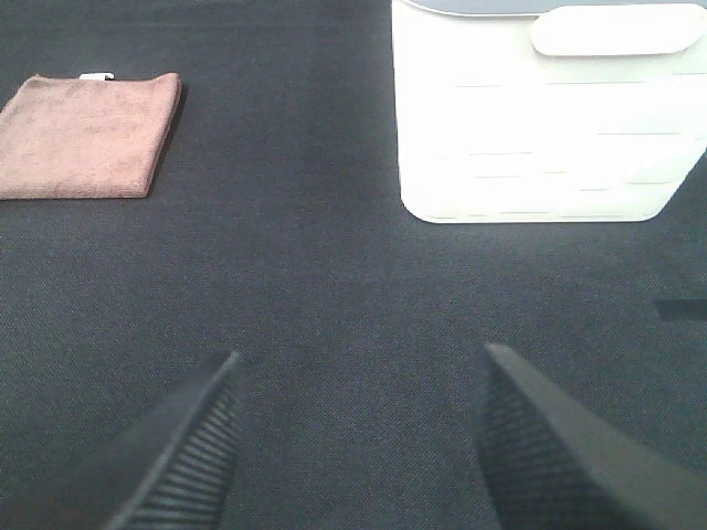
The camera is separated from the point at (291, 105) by 579 millimetres.
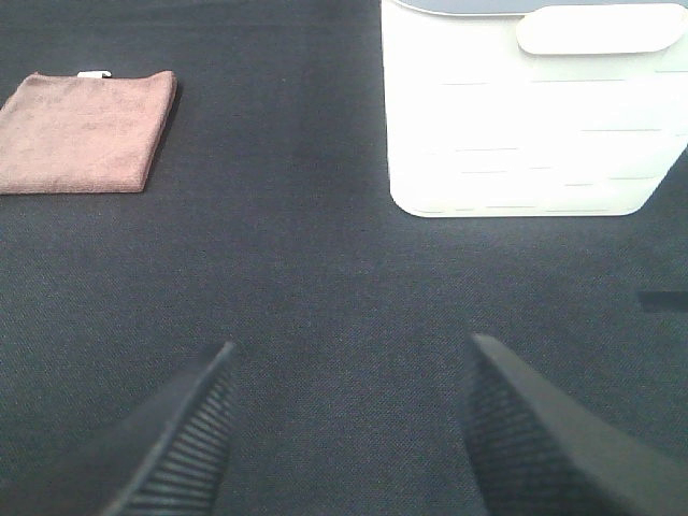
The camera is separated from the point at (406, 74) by 350 millimetres.
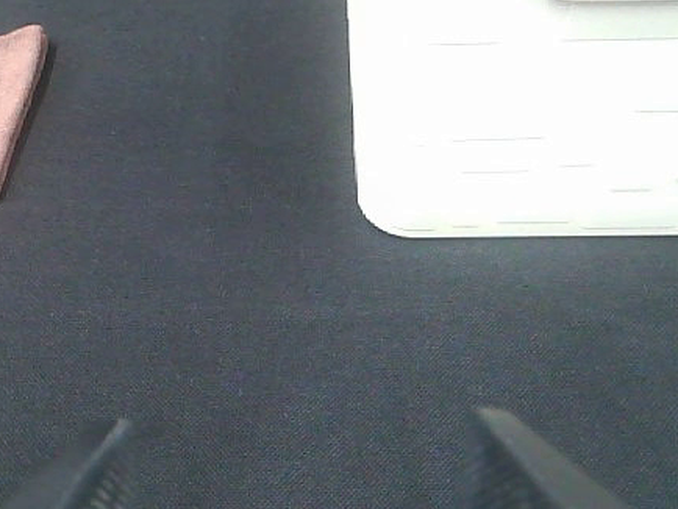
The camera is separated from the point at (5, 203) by 482 millimetres.
